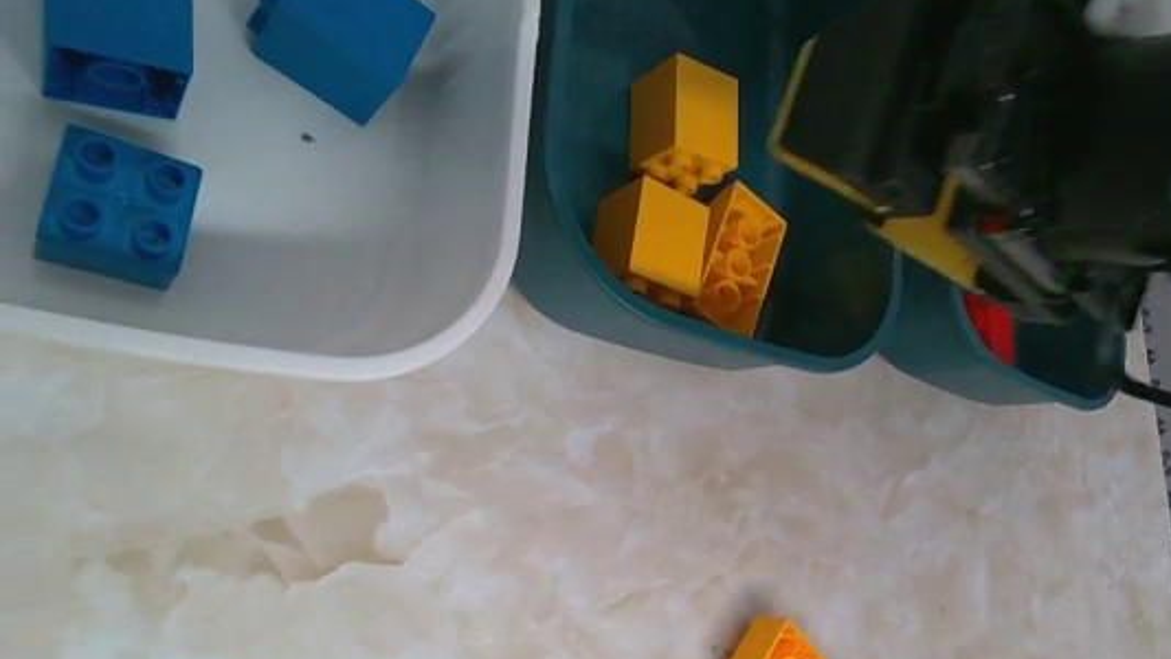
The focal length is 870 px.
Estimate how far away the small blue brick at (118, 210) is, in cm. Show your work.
True span ≈ 3.4 cm
Endpoints: (103, 273), (135, 145)
Span in pixels = √((135 - 103)² + (273 - 145)²) = 132 px
Distance from the camera = focal length × true span / span in pixels = 870 × 3.4 / 132 = 22.4 cm
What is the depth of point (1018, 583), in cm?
49.1
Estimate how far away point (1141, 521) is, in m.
0.598
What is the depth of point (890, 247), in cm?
35.2
